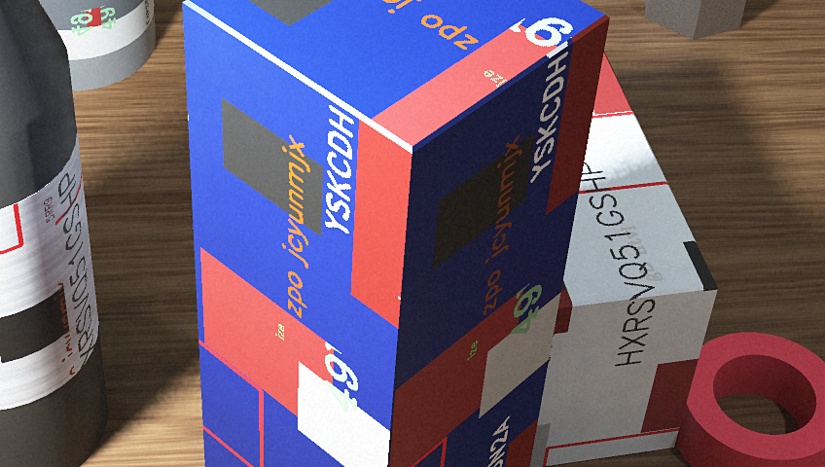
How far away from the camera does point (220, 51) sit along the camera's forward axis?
0.338 m

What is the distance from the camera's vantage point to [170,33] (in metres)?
0.647

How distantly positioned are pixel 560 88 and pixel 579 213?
0.139m

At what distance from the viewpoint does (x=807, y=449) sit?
493 mm

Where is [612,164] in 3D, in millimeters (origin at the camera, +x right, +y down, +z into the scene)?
(60, -21, 495)

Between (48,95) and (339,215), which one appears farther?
(48,95)

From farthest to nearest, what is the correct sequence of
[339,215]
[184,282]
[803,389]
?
1. [184,282]
2. [803,389]
3. [339,215]

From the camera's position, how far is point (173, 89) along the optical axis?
62.2 cm

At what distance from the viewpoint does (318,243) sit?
1.147 feet

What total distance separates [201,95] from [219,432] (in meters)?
0.114

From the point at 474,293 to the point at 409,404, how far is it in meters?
0.029

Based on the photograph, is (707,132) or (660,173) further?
(707,132)

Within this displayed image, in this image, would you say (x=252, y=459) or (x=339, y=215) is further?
(x=252, y=459)

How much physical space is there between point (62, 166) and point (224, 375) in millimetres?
68

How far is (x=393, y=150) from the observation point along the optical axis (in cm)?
31.4

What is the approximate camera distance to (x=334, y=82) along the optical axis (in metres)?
0.322

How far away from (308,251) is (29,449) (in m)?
0.161

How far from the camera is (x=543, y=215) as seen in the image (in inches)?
14.60

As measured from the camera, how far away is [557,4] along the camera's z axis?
1.131ft

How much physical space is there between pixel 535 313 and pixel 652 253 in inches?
3.26

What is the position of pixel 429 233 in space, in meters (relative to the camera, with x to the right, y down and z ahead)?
(0.003, 0.000, 0.333)

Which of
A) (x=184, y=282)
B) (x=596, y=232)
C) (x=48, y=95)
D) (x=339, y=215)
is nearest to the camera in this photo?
(x=339, y=215)

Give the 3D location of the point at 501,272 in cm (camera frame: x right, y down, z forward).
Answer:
(2.0, 0.9, 37.0)
